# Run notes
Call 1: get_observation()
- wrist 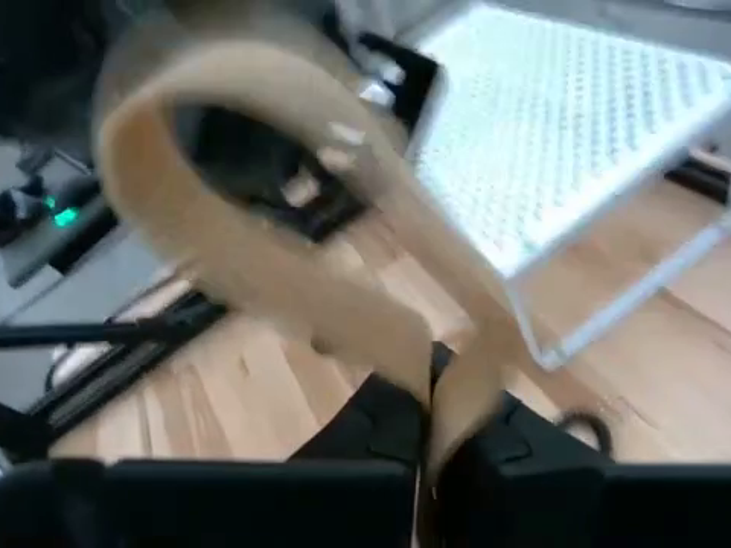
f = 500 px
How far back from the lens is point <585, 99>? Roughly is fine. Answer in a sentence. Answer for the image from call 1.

Point <585, 99> sits about 37 cm away.

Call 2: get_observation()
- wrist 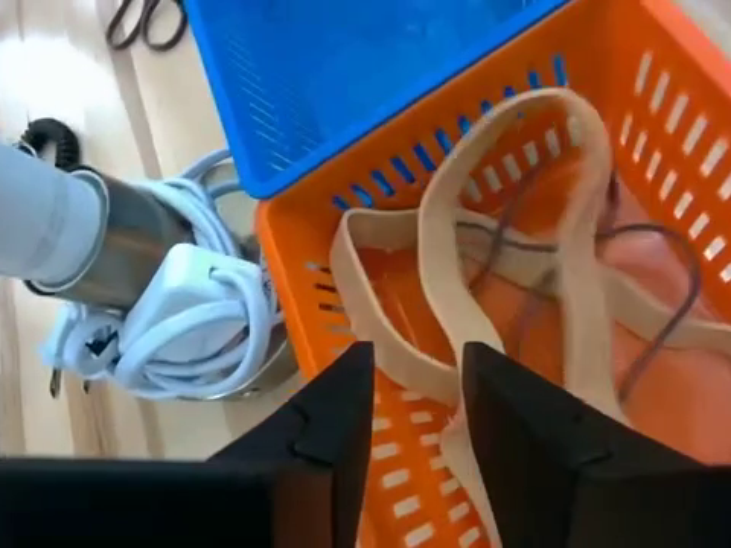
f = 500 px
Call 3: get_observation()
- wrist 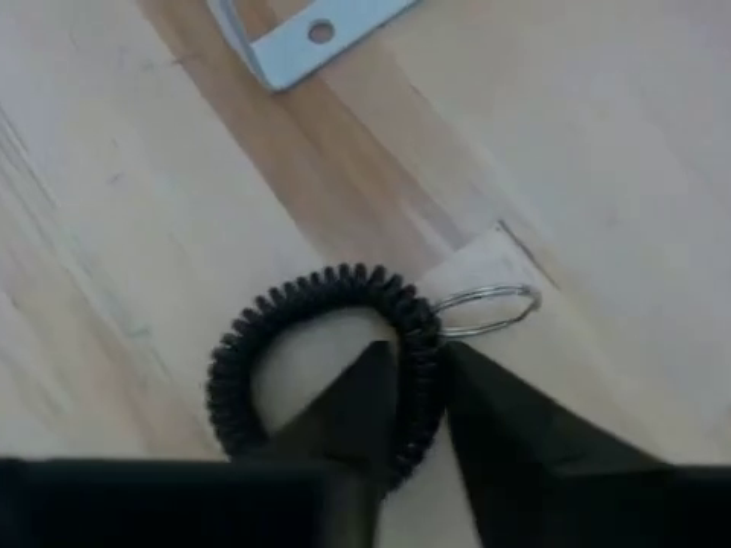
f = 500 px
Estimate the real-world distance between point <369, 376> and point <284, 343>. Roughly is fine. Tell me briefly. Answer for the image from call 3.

Approximately 2 cm.

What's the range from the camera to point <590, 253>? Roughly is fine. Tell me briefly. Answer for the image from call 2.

About 13 cm.

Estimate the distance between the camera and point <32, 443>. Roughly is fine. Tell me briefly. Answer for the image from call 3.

9 cm, roughly.

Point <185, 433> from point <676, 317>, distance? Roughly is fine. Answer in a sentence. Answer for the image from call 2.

That's roughly 19 cm.

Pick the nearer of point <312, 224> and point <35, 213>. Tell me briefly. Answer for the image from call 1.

Closer: point <312, 224>

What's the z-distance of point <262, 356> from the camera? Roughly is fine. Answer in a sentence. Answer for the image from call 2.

The depth is 13 cm.

